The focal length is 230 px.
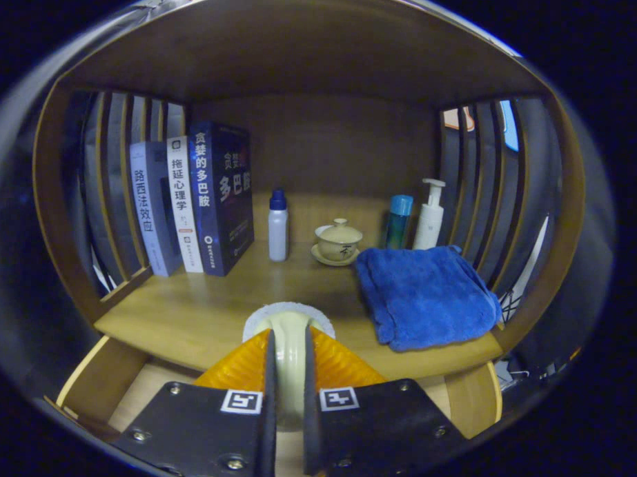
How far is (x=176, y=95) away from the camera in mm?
269

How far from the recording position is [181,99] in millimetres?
299

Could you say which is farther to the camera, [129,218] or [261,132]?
[261,132]

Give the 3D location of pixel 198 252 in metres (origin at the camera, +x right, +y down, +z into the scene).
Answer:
(-0.188, 0.025, 0.320)

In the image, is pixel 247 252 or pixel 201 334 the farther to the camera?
pixel 247 252

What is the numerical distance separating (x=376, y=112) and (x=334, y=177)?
0.601 ft

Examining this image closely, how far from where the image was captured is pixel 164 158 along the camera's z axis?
0.267 metres

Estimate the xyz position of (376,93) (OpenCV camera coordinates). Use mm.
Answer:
(121, -315, 332)

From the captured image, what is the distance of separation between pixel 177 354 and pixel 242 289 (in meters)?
0.149

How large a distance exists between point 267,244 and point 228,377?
399 millimetres

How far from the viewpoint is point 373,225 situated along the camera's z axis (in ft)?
1.546

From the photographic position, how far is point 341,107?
1.211 feet

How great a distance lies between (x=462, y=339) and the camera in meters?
0.197

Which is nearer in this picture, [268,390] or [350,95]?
[268,390]

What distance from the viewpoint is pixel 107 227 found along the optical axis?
205 mm

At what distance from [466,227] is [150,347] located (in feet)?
1.617

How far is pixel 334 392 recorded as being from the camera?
0.199 feet

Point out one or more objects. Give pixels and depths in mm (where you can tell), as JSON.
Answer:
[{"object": "saucer", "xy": [326, 261], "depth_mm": 380}, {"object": "white pump bottle", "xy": [431, 216], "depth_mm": 372}, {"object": "blue cap", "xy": [278, 200], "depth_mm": 356}, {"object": "folded blue towel", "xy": [424, 294], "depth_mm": 233}, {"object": "wooden countertop", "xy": [189, 311], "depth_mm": 243}, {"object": "pulled-out drawer", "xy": [99, 382]}]
